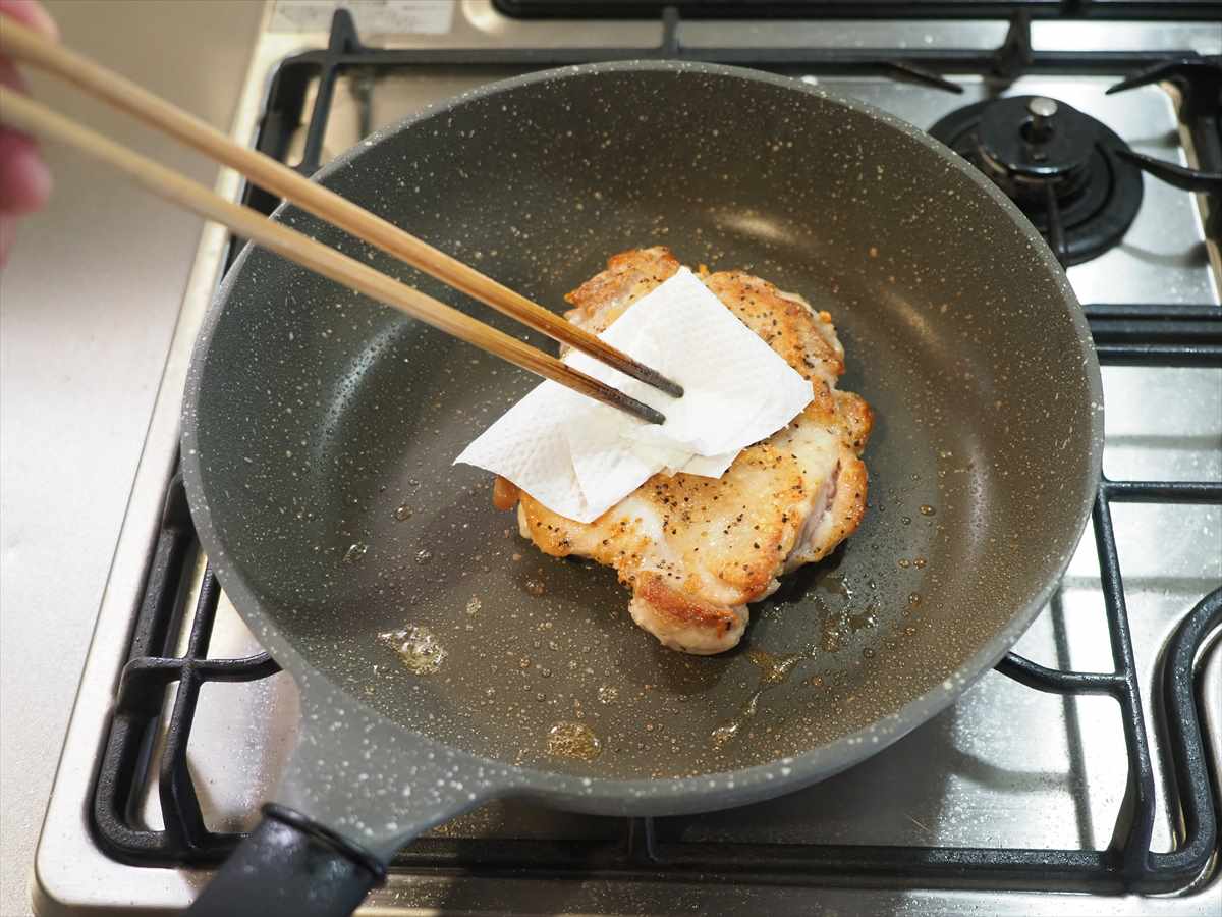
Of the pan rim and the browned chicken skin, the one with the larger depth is the browned chicken skin.
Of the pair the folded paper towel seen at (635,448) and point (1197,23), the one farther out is point (1197,23).
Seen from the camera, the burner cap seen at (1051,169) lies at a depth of 52.6 cm.
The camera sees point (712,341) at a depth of 48.5 cm.
